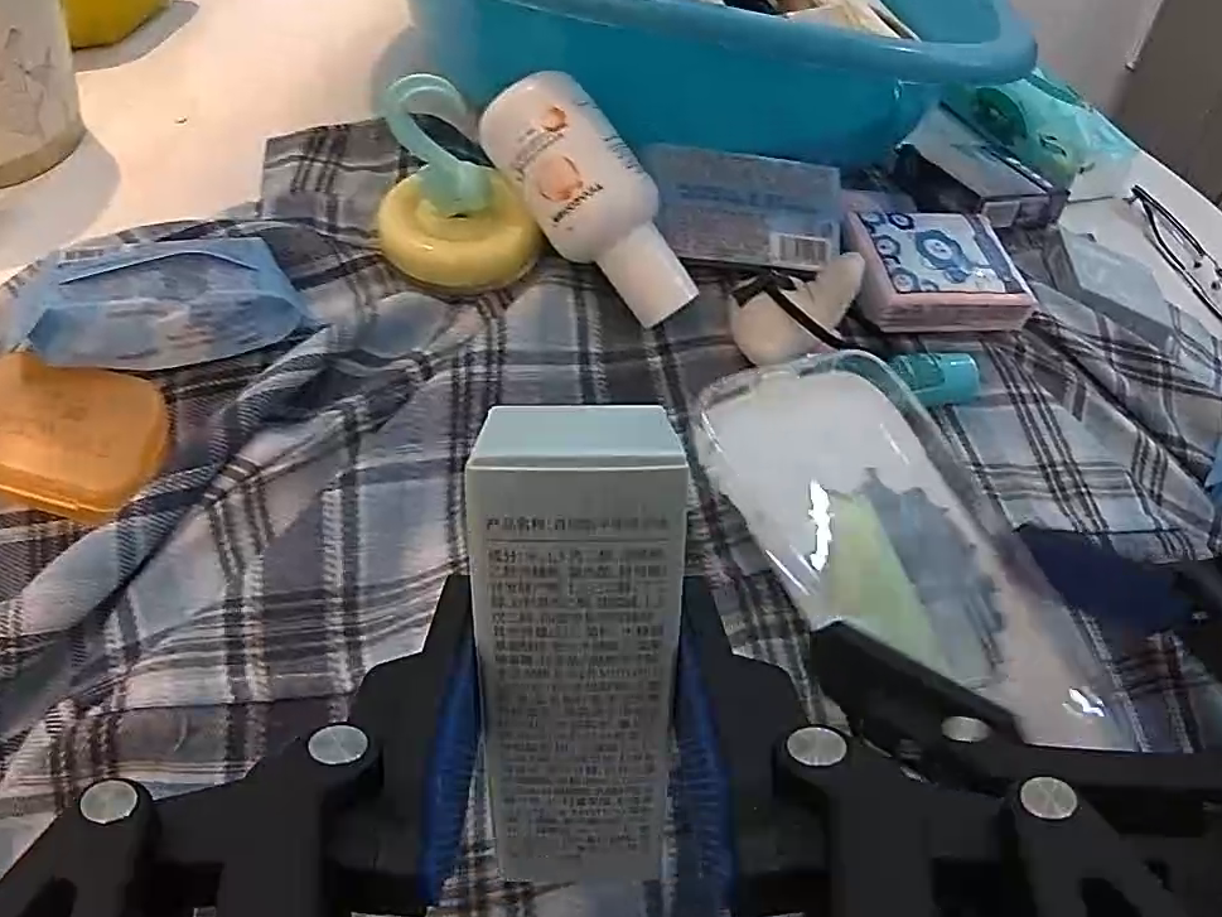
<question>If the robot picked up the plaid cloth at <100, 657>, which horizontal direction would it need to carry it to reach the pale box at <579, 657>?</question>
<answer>right</answer>
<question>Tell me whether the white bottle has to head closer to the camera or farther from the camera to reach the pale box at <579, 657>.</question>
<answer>closer</answer>
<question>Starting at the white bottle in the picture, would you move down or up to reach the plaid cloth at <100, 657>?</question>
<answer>down</answer>
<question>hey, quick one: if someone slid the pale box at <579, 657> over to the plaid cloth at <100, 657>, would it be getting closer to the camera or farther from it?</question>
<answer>farther</answer>
